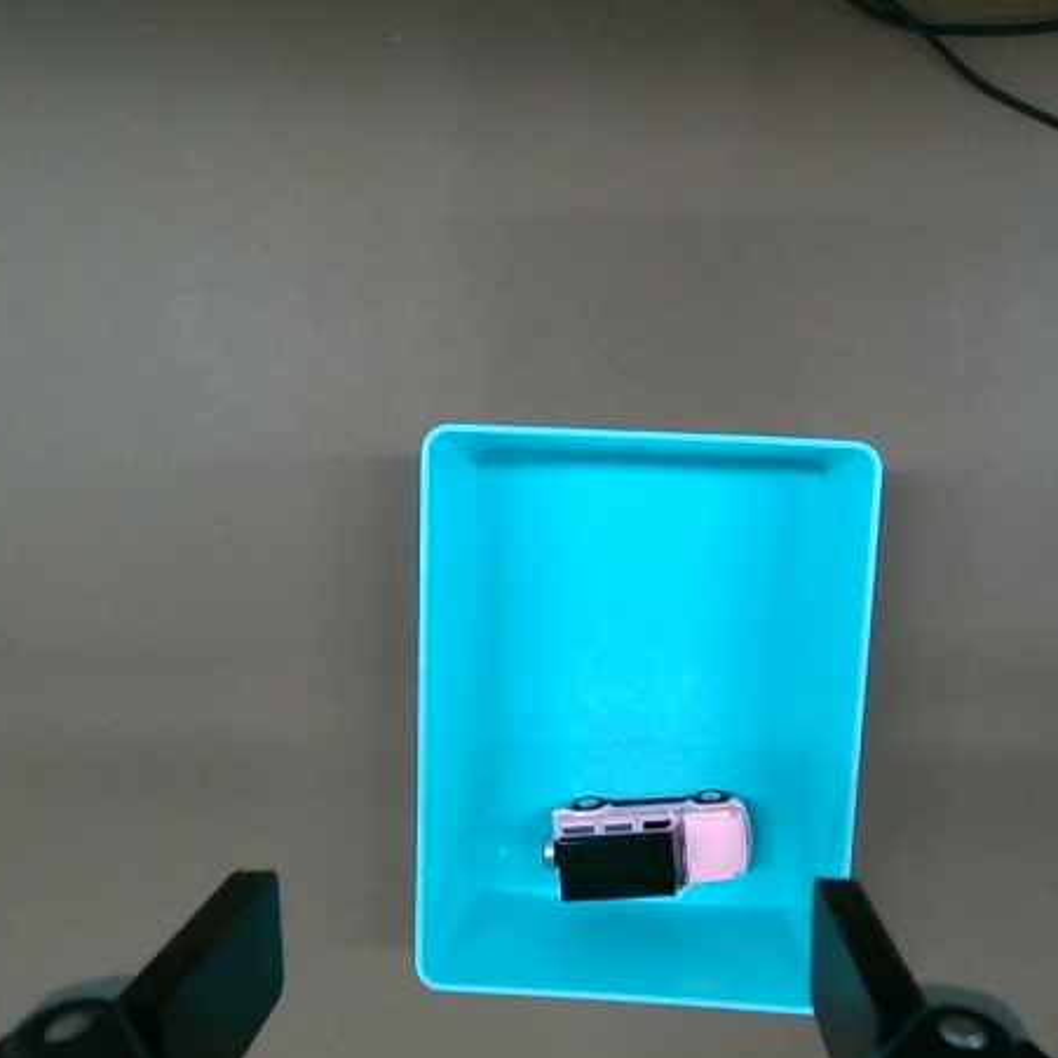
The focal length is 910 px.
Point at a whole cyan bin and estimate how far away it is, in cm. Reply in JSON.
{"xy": [646, 604], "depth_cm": 58.0}
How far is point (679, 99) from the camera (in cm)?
54.4
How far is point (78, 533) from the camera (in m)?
0.594
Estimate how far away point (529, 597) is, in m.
0.583
